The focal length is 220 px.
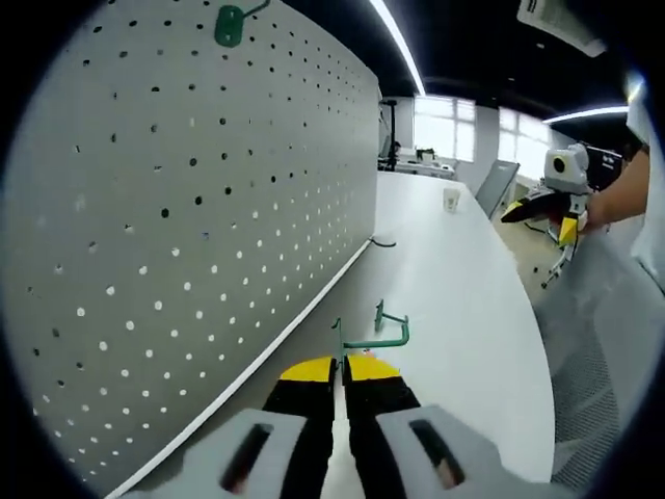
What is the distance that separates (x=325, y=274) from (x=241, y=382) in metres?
0.190

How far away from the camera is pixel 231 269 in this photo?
160 millimetres

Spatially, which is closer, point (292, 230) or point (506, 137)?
point (292, 230)

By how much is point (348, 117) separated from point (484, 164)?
19.476ft

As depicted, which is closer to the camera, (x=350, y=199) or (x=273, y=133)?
(x=273, y=133)

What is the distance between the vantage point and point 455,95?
3754mm

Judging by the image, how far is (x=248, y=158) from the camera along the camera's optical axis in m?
0.149

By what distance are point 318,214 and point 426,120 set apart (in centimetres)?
575.4

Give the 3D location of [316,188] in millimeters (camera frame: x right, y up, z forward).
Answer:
(-23, 77, 248)

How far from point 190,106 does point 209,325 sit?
15.8 cm

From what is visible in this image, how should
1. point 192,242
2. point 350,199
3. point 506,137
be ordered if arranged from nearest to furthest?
1. point 192,242
2. point 350,199
3. point 506,137

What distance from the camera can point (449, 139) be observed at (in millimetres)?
4414

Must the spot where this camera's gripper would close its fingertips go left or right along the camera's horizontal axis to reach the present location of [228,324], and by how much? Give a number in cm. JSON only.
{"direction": "left", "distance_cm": 8.9}

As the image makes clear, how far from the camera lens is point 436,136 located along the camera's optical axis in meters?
4.483

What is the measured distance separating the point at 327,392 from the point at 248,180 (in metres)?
0.153

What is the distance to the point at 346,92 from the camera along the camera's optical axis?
252 mm

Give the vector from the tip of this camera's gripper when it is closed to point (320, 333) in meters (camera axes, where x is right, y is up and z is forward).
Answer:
(-0.016, -0.046, 0.134)

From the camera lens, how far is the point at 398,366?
21.0cm

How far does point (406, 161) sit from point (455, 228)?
356.5 centimetres

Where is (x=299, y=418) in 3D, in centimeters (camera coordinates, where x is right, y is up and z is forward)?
(-1.1, -5.0, 5.3)

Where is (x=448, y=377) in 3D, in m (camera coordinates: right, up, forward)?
(0.121, -0.133, 0.188)

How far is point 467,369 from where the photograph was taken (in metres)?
0.192

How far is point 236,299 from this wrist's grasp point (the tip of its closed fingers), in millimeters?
95

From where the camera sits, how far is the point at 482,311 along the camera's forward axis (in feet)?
0.899

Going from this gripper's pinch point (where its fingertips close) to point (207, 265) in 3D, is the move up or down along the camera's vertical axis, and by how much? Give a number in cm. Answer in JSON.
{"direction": "up", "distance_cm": 4.3}

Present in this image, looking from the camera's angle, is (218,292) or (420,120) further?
(420,120)

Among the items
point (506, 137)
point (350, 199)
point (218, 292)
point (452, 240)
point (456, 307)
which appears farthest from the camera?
point (506, 137)
